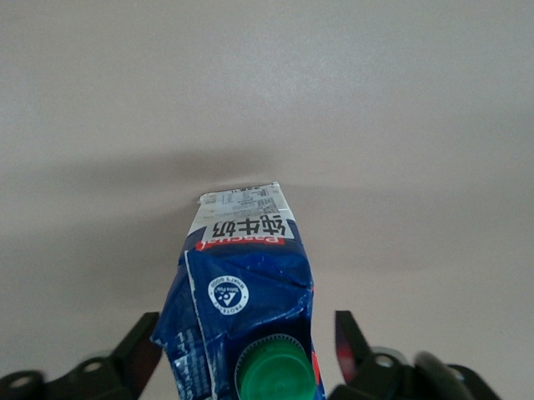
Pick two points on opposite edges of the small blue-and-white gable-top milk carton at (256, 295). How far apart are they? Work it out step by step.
True size ~ 6.3 cm
Endpoints: (164, 305), (313, 290)
Apparent size = sqrt((313 - 164)**2 + (305 - 290)**2) = 150 px
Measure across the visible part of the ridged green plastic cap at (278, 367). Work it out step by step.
True size ~ 2.9 cm
Endpoints: (239, 367), (312, 367)
Apparent size = 312 - 239 = 73 px
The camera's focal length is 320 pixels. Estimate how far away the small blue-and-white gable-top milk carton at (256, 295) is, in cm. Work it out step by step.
Distance = focal length * true size / apparent size = 320 * 6.3 / 150 = 13.4 cm
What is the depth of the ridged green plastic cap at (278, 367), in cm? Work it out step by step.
Distance = focal length * true size / apparent size = 320 * 2.9 / 73 = 12.7 cm
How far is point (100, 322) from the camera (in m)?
0.330
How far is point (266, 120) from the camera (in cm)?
29.6
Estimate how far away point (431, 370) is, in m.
0.102
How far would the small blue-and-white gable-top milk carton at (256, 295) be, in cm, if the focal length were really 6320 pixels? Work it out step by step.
Distance = focal length * true size / apparent size = 6320 * 6.3 / 150 = 265.4 cm
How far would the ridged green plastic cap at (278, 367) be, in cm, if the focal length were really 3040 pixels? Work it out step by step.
Distance = focal length * true size / apparent size = 3040 * 2.9 / 73 = 120.8 cm
